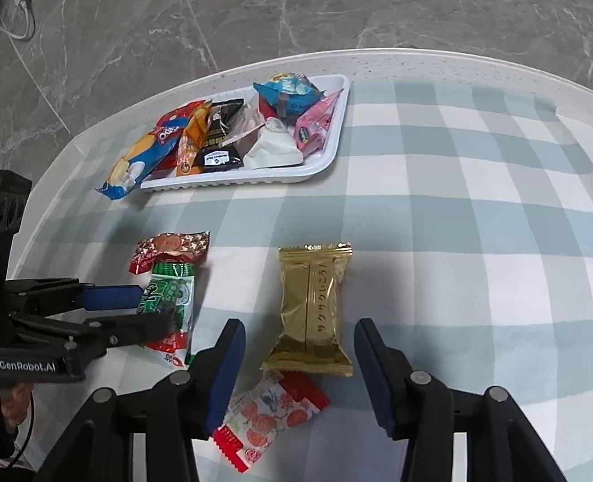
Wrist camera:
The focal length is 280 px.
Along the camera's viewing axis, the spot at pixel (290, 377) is 14.3cm out.
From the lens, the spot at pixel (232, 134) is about 26.7cm away.
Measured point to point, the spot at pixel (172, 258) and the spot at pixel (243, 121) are 15.7cm apart.
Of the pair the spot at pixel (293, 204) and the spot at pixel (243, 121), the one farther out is the spot at pixel (243, 121).
